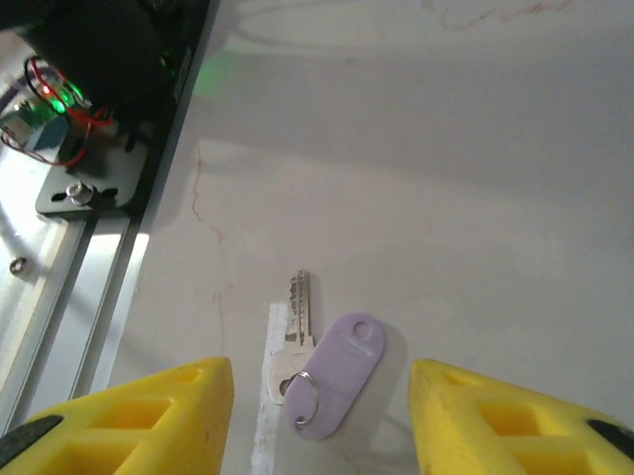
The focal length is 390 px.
Prompt: If the lit circuit board near (51,96) were picked up and set down at the lilac tag near (332,371), which way would it have moved across the image: left or right? Format: JSON
Response: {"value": "right"}

Prompt: On the screen, to get to the lilac tag near (332,371), which vertical direction does the lit circuit board near (51,96) need to take? Format: JSON
Response: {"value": "down"}

Prompt: Does moving the lit circuit board near (51,96) to where the lone key near (288,370) is mean moving it farther from the camera or closer to the camera? Format: JSON
Response: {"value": "closer"}

Prompt: With respect to the image's vertical axis, is the lone key near (288,370) displaced down or up from the lit circuit board near (51,96)? Format: JSON
Response: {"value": "down"}

